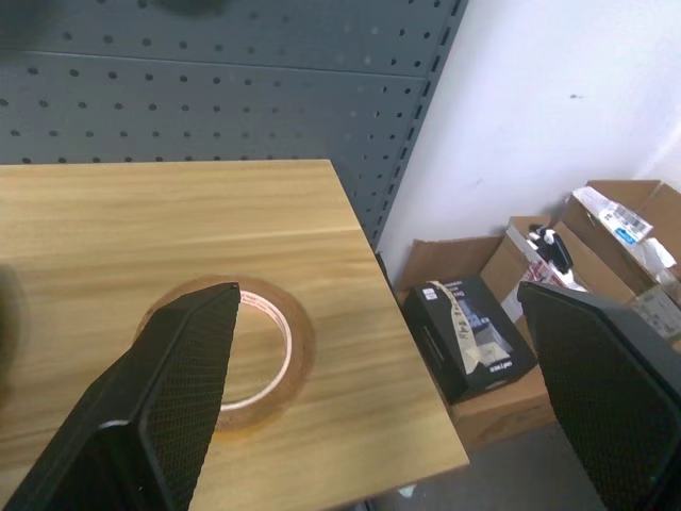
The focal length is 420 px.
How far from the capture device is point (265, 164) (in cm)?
38.7

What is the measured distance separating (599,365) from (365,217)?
453 mm

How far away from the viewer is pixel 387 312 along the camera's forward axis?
29.2 cm

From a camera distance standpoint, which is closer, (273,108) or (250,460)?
(250,460)

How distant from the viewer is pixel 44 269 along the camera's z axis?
26.2 cm

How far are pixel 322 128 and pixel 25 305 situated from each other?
26.9 centimetres

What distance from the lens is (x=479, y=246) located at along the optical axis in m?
0.876

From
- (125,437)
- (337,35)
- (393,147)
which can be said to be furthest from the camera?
(393,147)

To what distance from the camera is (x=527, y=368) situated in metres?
0.752

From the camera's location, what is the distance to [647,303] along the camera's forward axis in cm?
78.0

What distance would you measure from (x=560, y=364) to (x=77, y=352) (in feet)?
0.787

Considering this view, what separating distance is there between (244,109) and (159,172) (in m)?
0.089

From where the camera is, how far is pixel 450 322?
0.766 m

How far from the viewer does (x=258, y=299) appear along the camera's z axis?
278 mm

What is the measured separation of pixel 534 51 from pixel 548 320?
56.7 cm

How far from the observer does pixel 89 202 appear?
0.310 metres

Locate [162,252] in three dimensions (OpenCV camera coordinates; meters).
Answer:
(-0.121, -0.001, 0.292)

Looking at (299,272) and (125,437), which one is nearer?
(125,437)

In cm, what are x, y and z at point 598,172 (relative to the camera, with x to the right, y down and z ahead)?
(52.0, -16.1, 82.1)

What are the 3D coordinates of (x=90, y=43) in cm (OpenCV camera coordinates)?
(-16.4, -14.3, 27.9)

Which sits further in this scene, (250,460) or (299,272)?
(299,272)

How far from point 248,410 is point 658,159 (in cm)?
98.0

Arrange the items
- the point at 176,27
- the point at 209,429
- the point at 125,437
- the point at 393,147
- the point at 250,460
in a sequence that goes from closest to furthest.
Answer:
the point at 125,437
the point at 209,429
the point at 250,460
the point at 176,27
the point at 393,147
